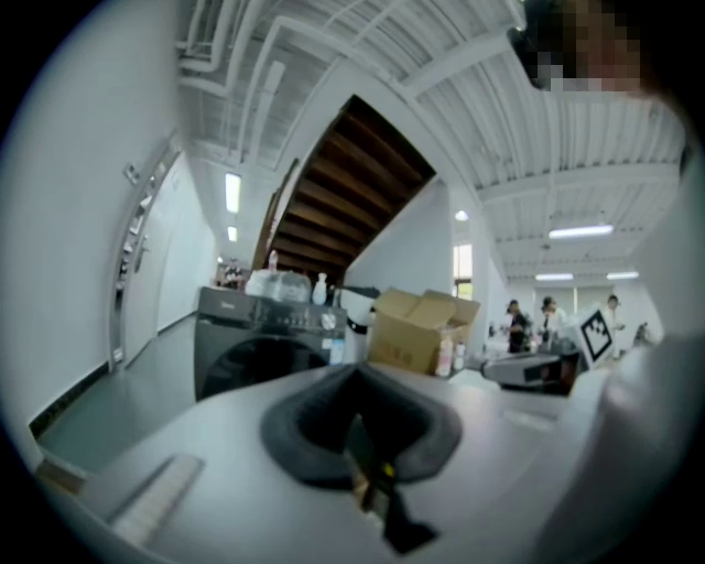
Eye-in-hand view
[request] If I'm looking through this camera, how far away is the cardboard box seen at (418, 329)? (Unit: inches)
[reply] ~36.4 inches.
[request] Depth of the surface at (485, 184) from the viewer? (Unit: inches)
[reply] ~66.8 inches.
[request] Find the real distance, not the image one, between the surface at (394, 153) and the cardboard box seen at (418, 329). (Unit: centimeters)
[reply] ~164.2 centimeters.
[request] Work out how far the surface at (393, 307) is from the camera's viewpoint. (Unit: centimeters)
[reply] ~114.4 centimeters.
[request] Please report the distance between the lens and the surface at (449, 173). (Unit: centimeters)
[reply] ~144.3 centimeters.
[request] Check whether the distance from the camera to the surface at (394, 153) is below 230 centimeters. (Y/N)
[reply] Y.
